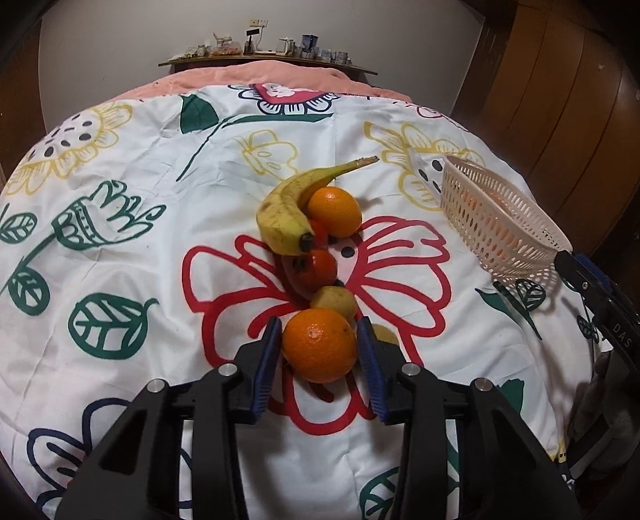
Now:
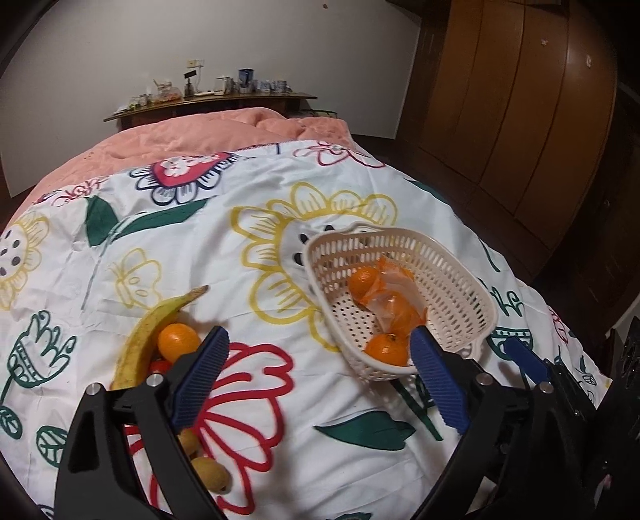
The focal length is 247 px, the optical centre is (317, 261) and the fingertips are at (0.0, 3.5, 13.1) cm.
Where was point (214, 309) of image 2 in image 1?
[362, 189]
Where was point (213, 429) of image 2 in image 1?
[372, 295]
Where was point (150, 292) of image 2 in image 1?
[284, 166]
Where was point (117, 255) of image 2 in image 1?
[237, 134]
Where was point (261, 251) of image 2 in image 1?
[396, 156]
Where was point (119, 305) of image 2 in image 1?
[247, 169]
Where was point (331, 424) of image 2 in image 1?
[484, 291]
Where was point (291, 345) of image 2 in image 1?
[438, 227]
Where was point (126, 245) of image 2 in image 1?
[248, 128]
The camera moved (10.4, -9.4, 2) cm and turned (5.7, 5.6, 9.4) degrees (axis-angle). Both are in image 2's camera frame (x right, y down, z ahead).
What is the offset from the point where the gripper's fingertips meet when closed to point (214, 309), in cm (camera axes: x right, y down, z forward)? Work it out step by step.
In image 1: (362, 189)
Lens distortion: too large to triangulate
Depth ~ 20.9 cm
Right of the camera ~ -9.5 cm
Down from the camera ~ 4.4 cm
Offset = (right, down, depth) - fingertips = (-9.5, 4.4, 20.9) - (0.0, 3.5, 13.1) = (-9.5, 0.9, 7.8) cm
Between the fingers? no
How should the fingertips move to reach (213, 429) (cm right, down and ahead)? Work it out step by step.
In image 1: (372, 295)
Lens distortion: too large to triangulate
Depth ~ 14.2 cm
Right of the camera ~ -7.9 cm
Down from the camera ~ 12.7 cm
Offset = (right, down, depth) - fingertips = (-7.9, 12.7, 14.2) - (0.0, 3.5, 13.1) = (-7.9, 9.2, 1.1) cm
Between the fingers? no
